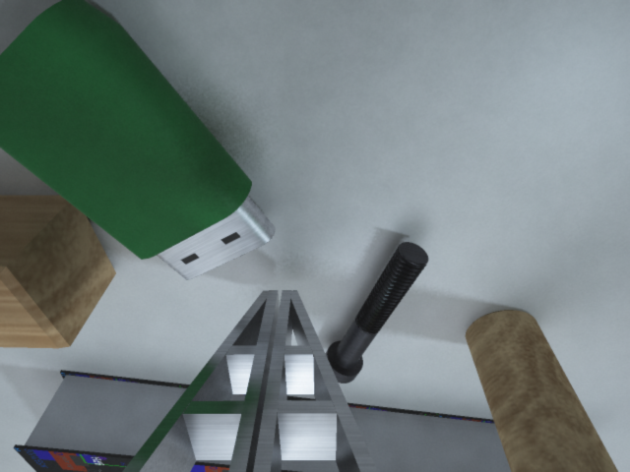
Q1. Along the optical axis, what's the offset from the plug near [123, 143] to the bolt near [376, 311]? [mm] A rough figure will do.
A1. The bolt near [376, 311] sits 32 mm further back.

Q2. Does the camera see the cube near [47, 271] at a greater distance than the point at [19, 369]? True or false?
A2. false

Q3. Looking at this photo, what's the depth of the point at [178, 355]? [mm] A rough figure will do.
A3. 129 mm or so.

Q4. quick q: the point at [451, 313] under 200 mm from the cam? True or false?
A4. true

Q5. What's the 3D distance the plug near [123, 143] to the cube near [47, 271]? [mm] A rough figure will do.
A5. About 36 mm, straight-line.

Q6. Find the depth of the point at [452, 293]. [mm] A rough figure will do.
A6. 103 mm or so.

